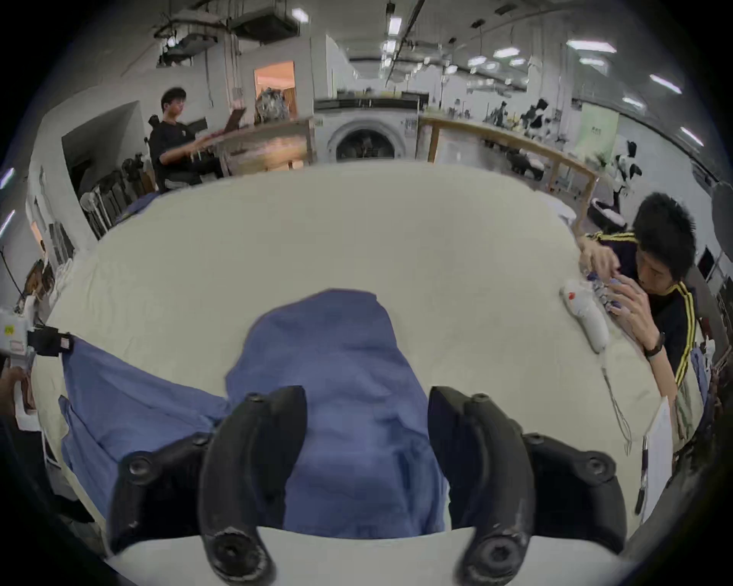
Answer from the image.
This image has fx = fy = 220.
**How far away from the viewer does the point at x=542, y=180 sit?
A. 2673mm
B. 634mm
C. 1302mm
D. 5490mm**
A

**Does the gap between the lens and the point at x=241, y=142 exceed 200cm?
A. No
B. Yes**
A

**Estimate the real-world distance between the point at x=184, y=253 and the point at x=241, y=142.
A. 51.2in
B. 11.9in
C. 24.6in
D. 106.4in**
A

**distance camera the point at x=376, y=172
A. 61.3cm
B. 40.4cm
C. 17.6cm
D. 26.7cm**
A

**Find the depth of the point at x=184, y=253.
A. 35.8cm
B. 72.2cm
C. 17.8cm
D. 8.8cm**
A

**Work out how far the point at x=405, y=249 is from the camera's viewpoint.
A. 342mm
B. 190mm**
A

